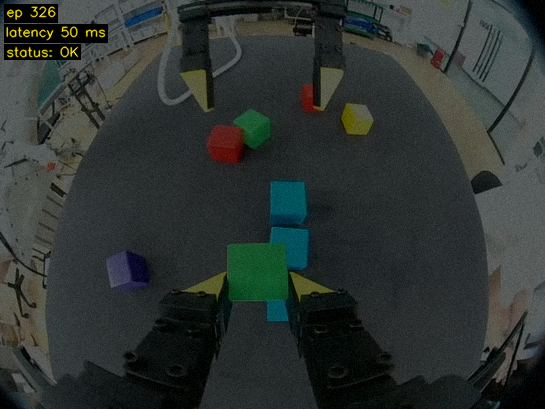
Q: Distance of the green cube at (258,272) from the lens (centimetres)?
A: 9.4
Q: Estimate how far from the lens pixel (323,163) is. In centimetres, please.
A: 22.1
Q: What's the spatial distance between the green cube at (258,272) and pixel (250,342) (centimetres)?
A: 10.1
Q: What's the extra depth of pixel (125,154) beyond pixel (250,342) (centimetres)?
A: 8.3
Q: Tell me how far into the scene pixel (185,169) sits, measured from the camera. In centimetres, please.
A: 21.6
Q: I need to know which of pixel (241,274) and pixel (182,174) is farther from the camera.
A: pixel (182,174)
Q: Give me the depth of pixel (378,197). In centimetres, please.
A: 20.4
